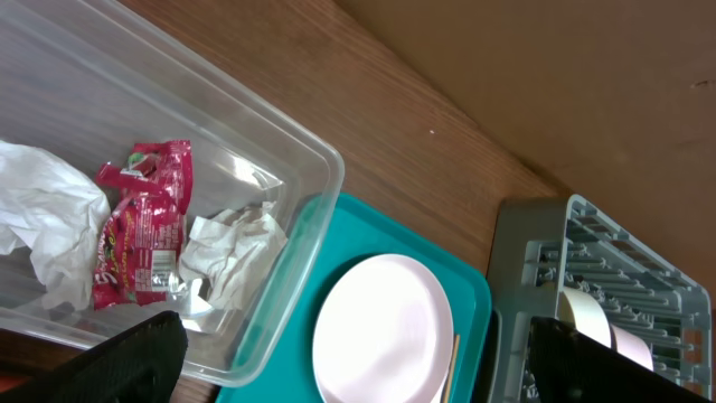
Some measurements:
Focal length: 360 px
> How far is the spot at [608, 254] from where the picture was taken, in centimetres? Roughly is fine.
61 centimetres
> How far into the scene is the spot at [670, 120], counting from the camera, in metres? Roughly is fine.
0.42 metres
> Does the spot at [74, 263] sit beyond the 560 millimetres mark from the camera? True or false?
false
